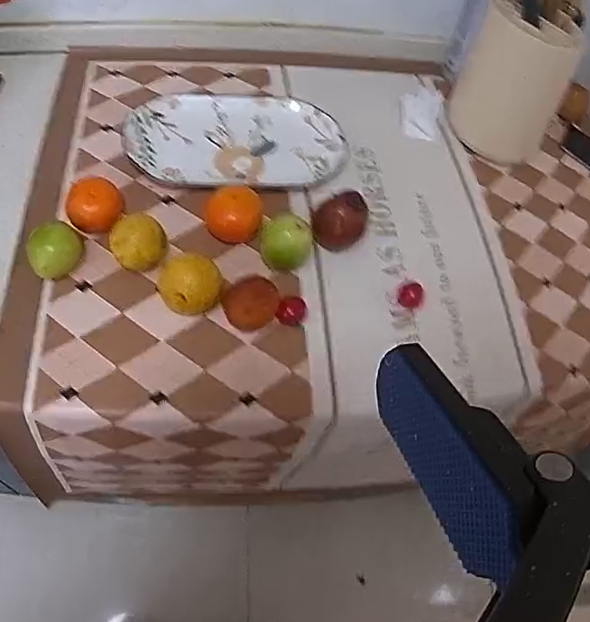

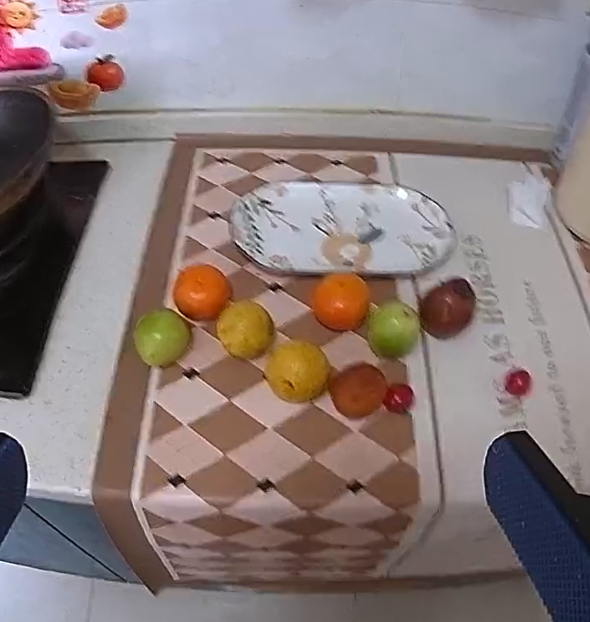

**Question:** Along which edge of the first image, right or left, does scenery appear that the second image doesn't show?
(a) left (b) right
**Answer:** b

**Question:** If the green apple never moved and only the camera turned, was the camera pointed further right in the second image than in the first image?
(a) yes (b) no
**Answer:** b

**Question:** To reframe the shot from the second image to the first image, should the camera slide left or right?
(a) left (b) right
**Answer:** b

